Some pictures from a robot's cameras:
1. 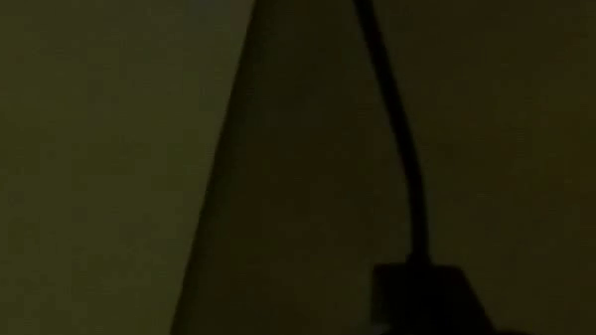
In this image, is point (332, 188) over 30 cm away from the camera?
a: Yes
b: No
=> b: No
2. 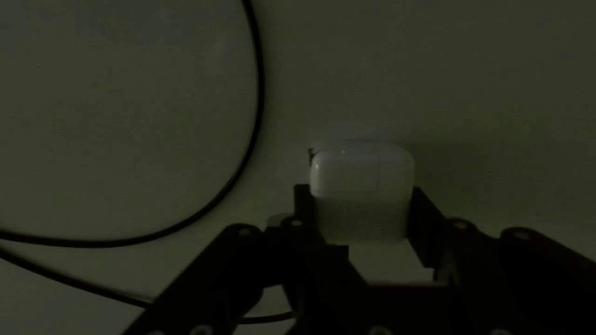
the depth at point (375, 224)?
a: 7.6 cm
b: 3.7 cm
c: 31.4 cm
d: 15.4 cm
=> d: 15.4 cm
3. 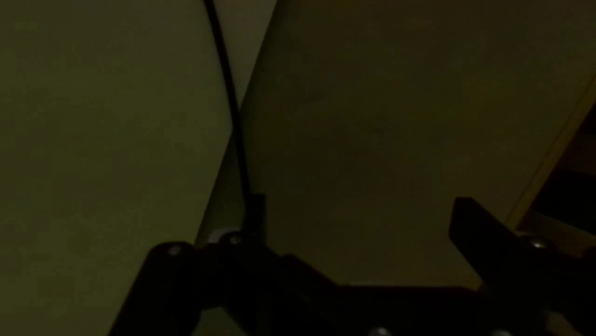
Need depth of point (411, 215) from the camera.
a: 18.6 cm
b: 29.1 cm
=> a: 18.6 cm
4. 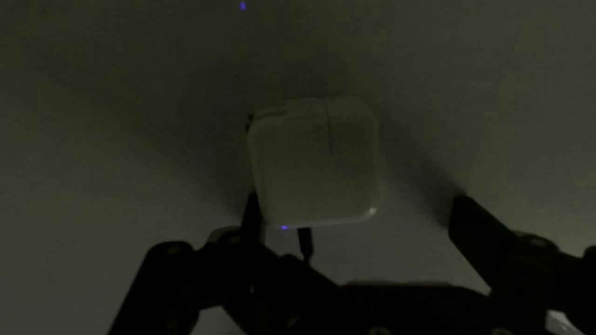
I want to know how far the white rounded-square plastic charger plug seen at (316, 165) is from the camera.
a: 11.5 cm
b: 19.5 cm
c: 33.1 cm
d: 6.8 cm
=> a: 11.5 cm
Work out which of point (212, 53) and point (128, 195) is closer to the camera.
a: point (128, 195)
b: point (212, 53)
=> b: point (212, 53)
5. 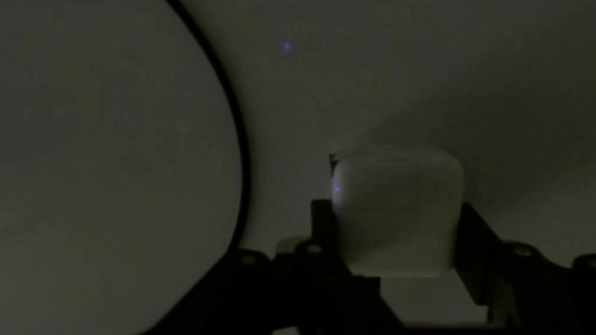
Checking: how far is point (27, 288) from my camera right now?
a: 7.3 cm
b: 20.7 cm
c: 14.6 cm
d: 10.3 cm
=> b: 20.7 cm
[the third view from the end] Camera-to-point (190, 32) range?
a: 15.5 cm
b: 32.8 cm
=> a: 15.5 cm
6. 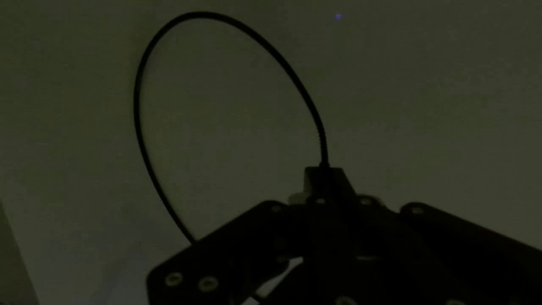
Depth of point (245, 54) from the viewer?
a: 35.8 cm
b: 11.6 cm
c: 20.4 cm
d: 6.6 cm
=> c: 20.4 cm
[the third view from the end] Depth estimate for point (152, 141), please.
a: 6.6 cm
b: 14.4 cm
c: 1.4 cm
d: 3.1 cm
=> b: 14.4 cm
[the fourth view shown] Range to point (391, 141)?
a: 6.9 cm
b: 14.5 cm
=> b: 14.5 cm
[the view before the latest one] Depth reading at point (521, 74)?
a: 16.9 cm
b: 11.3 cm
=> a: 16.9 cm
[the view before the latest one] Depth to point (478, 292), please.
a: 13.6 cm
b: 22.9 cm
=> a: 13.6 cm
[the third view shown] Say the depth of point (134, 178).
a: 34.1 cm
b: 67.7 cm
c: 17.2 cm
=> c: 17.2 cm
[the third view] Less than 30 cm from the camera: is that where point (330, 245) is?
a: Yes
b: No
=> a: Yes
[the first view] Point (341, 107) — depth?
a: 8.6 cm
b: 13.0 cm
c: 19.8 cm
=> c: 19.8 cm
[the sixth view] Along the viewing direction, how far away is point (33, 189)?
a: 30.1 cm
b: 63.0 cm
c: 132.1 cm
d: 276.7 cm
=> a: 30.1 cm
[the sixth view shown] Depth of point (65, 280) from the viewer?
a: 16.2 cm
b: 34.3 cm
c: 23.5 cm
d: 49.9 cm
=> b: 34.3 cm
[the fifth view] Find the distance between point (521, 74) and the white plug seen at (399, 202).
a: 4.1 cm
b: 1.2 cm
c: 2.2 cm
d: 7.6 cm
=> d: 7.6 cm
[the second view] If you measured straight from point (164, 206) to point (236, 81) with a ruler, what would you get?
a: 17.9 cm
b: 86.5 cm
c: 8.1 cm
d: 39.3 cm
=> c: 8.1 cm
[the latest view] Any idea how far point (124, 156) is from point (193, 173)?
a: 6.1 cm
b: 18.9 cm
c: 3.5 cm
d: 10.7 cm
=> a: 6.1 cm
